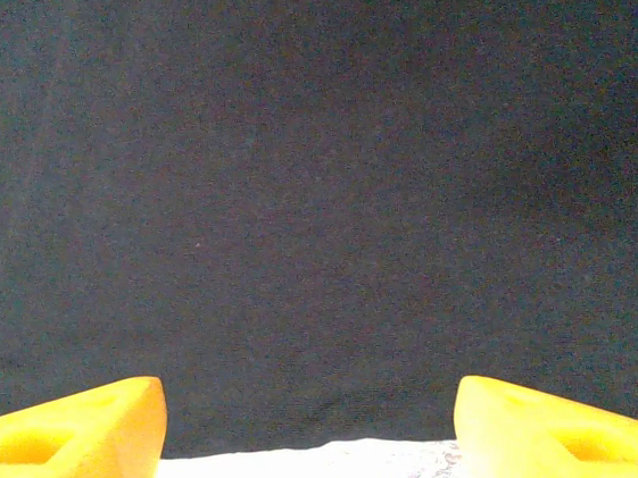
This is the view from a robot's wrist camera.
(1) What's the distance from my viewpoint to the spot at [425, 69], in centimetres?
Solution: It's roughly 12.5 centimetres from the lens.
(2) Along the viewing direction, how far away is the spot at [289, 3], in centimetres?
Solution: That's 13.0 centimetres.
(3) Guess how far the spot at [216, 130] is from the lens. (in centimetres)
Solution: It's about 15.4 centimetres away.
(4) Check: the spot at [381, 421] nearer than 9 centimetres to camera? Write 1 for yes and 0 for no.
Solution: 0
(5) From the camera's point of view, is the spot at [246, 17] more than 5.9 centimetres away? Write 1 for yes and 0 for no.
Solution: 1
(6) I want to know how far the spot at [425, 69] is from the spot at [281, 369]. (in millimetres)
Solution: 125 millimetres or so.
